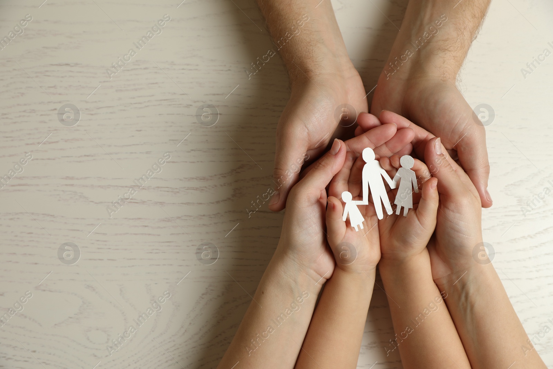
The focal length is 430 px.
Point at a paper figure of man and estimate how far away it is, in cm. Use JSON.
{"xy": [375, 183], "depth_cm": 39.8}
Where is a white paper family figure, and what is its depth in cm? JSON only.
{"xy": [380, 190], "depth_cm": 39.8}
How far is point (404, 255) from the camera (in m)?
0.392
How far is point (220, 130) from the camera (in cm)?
46.3
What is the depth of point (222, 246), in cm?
43.8
